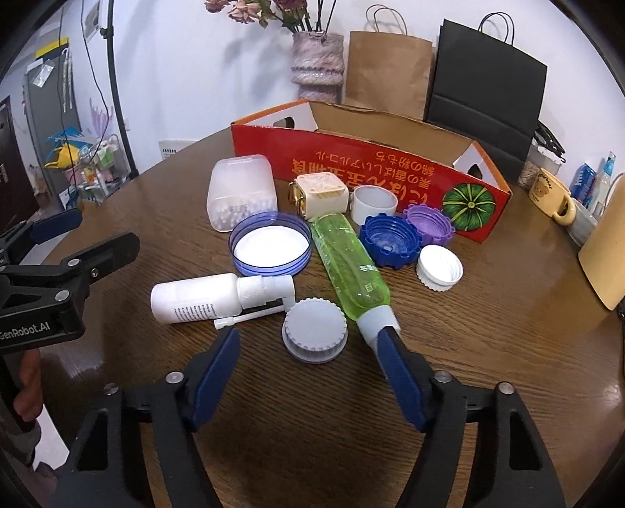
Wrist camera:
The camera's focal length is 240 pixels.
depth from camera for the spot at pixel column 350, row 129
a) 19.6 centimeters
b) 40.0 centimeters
b

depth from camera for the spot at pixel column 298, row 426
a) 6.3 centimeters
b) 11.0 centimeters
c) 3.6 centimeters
b

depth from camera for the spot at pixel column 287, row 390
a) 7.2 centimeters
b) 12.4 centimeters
b

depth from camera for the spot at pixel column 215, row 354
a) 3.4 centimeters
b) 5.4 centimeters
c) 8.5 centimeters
c

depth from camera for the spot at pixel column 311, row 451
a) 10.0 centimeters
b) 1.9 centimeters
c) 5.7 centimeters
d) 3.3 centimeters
a

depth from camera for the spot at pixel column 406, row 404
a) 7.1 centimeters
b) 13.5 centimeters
a

